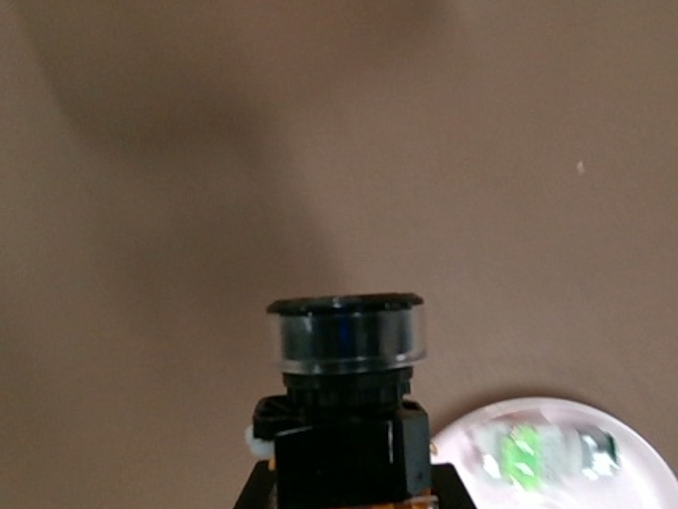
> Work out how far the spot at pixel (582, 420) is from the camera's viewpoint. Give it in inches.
The spot at pixel (582, 420) is at a depth of 13.7 in.
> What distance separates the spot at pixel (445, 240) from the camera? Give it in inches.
Seen from the camera, the spot at pixel (445, 240) lies at a depth of 14.8 in.
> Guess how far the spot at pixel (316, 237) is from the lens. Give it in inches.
The estimated depth of the spot at pixel (316, 237) from the camera is 15.0 in.
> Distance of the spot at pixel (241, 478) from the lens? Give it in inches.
The distance from the camera to the spot at pixel (241, 478) is 14.6 in.
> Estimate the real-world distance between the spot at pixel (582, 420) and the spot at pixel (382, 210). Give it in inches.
The Euclidean distance from the spot at pixel (582, 420) to the spot at pixel (382, 210) measures 6.9 in.
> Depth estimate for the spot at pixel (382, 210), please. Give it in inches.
The depth of the spot at pixel (382, 210) is 14.9 in.
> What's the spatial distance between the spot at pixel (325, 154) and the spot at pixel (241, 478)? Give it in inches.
The spot at pixel (241, 478) lies at a distance from the spot at pixel (325, 154) of about 8.0 in.
